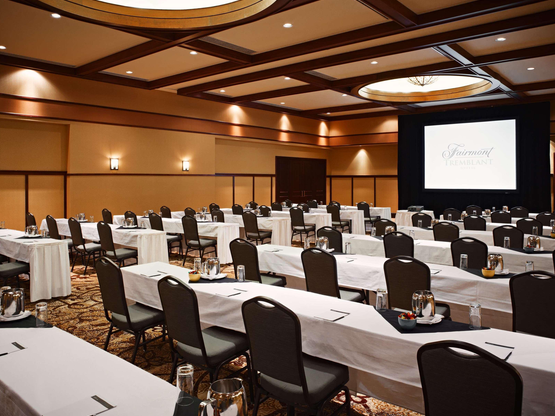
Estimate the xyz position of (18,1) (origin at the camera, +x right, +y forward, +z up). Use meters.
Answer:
(-3.46, 5.79, 2.75)

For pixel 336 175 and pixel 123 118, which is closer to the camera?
pixel 123 118

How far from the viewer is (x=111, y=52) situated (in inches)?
344

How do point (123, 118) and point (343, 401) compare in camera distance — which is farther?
point (123, 118)

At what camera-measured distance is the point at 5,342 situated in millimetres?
2485

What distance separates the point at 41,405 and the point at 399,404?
2224mm

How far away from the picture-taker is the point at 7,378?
2.02m

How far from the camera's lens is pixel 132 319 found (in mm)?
3702

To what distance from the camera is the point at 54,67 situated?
981 centimetres

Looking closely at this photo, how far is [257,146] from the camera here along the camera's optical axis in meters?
16.4

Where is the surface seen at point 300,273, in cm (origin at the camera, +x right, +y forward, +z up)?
(29, 532, -81)

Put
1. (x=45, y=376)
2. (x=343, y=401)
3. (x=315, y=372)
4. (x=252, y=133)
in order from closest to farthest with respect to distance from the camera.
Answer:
(x=45, y=376) < (x=315, y=372) < (x=343, y=401) < (x=252, y=133)

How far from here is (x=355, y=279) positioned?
15.7 ft

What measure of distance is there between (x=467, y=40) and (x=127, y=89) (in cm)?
834

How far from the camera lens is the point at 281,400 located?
255cm

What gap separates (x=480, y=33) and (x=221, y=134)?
871 centimetres

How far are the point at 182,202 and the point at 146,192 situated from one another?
1.28 metres

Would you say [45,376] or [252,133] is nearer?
[45,376]

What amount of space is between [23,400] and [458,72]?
34.0 feet

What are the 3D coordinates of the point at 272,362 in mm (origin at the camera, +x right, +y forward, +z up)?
(-27, 2519, -896)

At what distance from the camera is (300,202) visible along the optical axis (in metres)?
18.5

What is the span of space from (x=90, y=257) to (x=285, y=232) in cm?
409

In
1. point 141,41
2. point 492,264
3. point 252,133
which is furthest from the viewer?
point 252,133
